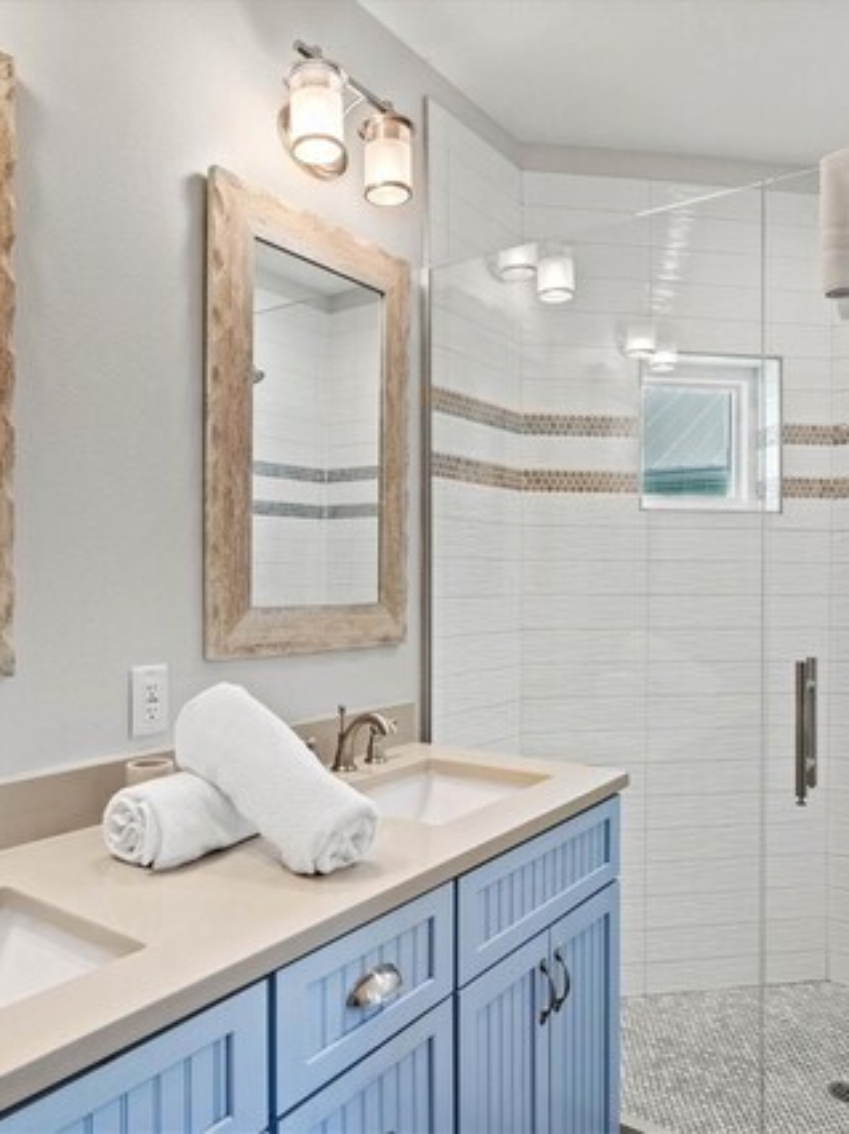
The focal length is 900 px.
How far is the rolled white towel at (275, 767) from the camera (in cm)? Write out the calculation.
Opposite edges: (184, 704), (360, 863)
Physical size ~ 33.8 cm
Size in pixels = sqrt((360 - 184)**2 + (863 - 704)**2) = 237 px
Depth = focal length * physical size / size in pixels = 900 * 33.8 / 237 = 128.4 cm
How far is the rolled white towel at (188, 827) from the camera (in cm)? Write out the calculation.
Opposite edges: (106, 847), (234, 806)
Physical size ~ 18.7 cm
Size in pixels = sqrt((234 - 106)**2 + (847 - 806)**2) = 134 px
Depth = focal length * physical size / size in pixels = 900 * 18.7 / 134 = 125.6 cm
